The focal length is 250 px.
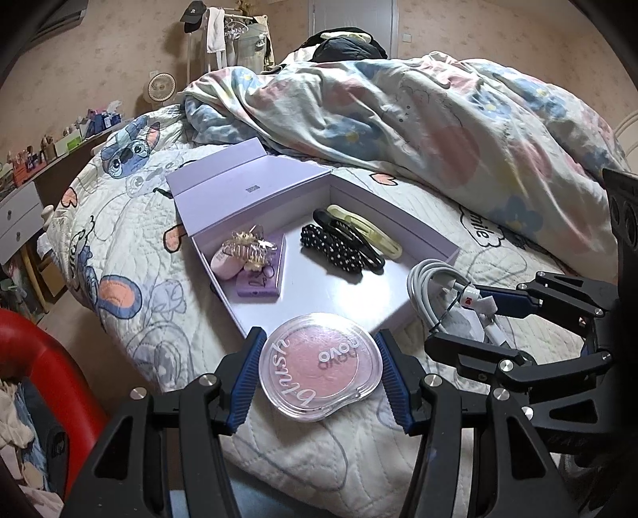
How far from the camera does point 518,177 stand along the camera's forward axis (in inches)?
11.73

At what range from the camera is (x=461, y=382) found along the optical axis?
0.642 ft

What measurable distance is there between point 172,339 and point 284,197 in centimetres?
22.8

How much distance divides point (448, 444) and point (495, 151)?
1.503 ft

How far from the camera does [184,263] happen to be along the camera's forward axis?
0.294 m

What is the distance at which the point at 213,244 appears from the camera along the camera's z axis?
290 millimetres

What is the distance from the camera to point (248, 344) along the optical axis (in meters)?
0.100

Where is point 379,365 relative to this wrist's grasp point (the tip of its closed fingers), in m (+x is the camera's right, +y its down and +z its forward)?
(0.028, 0.008, -0.029)

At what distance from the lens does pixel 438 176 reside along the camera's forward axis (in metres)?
0.397

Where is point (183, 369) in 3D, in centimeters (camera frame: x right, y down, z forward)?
(-12.9, 9.5, 19.5)

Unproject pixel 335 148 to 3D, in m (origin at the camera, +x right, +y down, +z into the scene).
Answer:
(0.039, -0.265, 0.487)

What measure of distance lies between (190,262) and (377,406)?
0.920ft

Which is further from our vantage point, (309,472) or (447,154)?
(447,154)

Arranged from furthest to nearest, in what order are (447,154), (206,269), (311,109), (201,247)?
(311,109)
(447,154)
(201,247)
(206,269)

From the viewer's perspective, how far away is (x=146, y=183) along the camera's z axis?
45.0 cm

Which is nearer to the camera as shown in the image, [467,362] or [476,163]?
[467,362]

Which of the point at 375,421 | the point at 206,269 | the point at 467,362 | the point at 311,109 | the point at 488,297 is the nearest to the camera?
the point at 467,362

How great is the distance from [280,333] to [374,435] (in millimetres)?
141

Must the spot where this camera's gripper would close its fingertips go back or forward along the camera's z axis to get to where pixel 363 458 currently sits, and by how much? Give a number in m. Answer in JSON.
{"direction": "forward", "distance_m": 0.022}

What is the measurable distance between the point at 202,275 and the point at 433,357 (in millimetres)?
270

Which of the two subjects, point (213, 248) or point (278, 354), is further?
point (213, 248)

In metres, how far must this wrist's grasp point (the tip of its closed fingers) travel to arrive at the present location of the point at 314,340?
0.023

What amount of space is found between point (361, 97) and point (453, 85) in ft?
0.718

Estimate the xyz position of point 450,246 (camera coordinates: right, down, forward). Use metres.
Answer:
(0.143, -0.025, 0.236)

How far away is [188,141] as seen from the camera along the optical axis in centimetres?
65.0

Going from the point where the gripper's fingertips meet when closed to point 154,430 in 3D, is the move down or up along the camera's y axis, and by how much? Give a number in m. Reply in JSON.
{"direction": "down", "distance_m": 0.017}

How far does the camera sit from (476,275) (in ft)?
0.963
